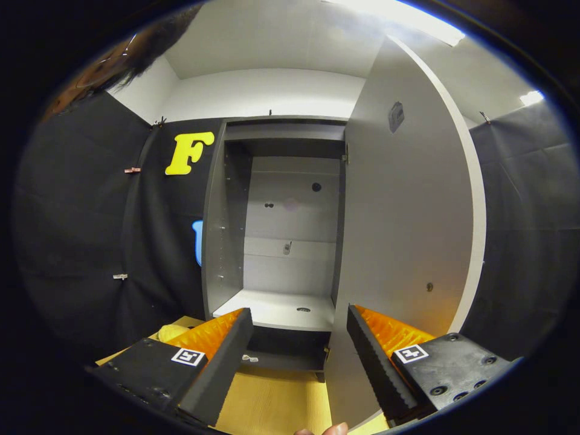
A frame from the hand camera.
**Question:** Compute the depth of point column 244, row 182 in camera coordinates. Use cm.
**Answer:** 71.3 centimeters

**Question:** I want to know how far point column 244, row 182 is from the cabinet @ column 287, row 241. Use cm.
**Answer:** 31.6 centimeters

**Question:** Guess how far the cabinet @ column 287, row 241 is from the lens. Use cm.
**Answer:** 77.7 centimeters

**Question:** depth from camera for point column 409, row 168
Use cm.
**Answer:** 14.5 centimeters

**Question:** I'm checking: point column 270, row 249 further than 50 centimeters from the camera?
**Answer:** yes

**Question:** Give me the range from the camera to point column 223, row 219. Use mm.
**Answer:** 537 millimeters

